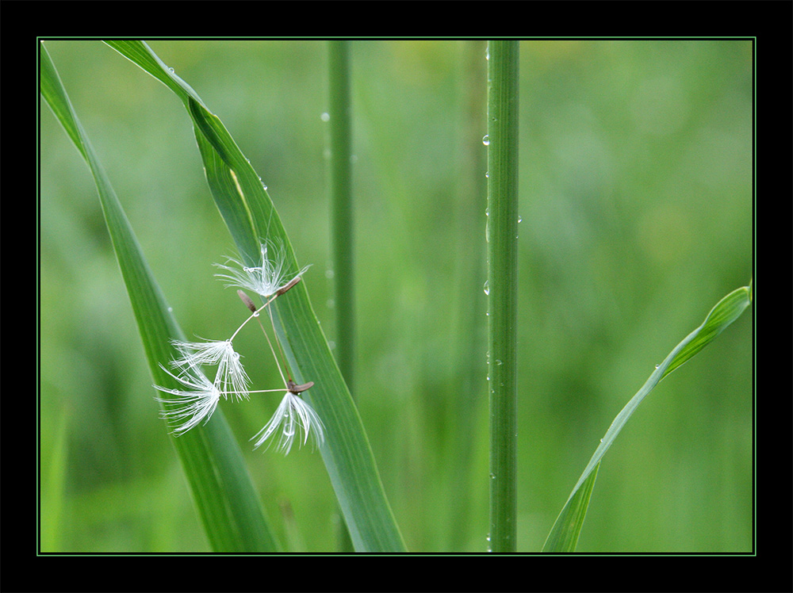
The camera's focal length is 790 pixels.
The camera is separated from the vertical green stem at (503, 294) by 2.6 inches.
